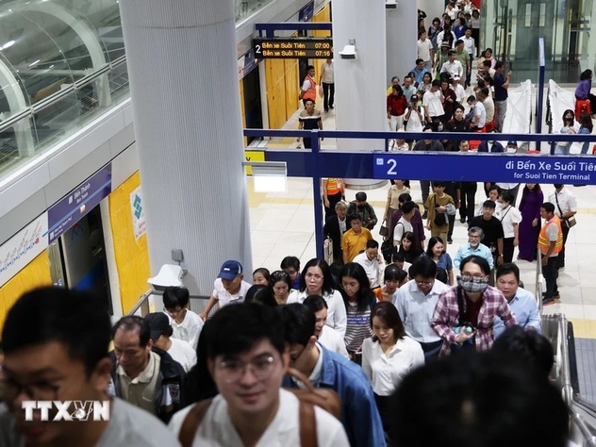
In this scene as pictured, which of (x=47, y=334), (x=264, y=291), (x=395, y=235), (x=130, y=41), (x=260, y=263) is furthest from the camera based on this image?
(x=260, y=263)

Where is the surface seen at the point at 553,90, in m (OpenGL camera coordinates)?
(5.33, 2.79, -19.10)

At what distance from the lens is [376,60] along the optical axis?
1643 centimetres

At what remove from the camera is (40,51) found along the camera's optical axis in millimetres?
10822

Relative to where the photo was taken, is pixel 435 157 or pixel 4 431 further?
pixel 435 157

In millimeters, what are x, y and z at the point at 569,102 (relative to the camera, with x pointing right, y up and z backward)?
(5754, 2572, -19406)

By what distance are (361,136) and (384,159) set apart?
0.58 m

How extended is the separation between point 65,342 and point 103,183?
943 centimetres

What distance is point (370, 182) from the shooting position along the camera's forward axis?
16958mm

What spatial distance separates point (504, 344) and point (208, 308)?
207 inches

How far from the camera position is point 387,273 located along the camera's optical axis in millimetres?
8275

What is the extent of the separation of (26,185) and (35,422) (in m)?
7.74

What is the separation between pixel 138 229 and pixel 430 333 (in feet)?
20.5

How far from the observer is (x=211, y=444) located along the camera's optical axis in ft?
8.75

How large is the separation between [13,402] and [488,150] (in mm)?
12528

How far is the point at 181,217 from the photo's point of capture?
9.03 metres

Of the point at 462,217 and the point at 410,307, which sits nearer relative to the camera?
the point at 410,307

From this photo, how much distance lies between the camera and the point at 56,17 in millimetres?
11666

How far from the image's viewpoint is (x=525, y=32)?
25293 millimetres

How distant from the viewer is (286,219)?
51.6 feet

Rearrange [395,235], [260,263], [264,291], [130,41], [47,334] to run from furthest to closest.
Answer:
1. [260,263]
2. [395,235]
3. [130,41]
4. [264,291]
5. [47,334]

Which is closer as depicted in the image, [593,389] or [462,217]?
[593,389]

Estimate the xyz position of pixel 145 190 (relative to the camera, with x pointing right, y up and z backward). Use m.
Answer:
(-1.52, 0.33, -9.18)
